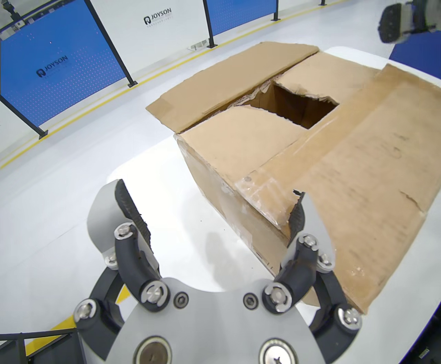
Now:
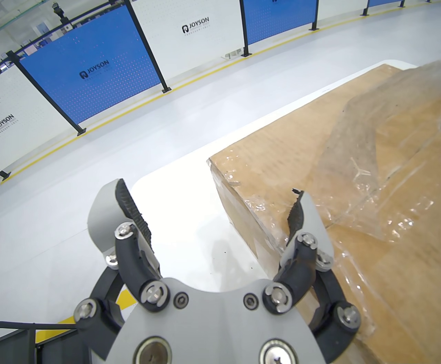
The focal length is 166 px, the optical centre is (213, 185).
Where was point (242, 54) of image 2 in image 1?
[208, 45]
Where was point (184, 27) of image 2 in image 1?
[145, 18]
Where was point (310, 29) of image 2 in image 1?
[272, 19]
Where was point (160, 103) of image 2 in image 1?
[126, 98]
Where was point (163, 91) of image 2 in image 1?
[129, 85]
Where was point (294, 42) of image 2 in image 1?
[257, 33]
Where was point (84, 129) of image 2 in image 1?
[45, 132]
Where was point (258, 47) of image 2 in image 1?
[224, 38]
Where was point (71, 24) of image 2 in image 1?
[23, 20]
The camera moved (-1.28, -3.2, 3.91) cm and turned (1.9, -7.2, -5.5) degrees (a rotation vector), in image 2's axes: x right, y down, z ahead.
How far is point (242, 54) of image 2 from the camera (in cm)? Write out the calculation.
Match in image 1: (208, 45)
Lens distortion: too large to triangulate
Depth ~ 263.1 cm
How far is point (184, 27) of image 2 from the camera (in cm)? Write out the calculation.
Match in image 1: (145, 18)
Lens distortion: too large to triangulate
Depth ~ 205.5 cm
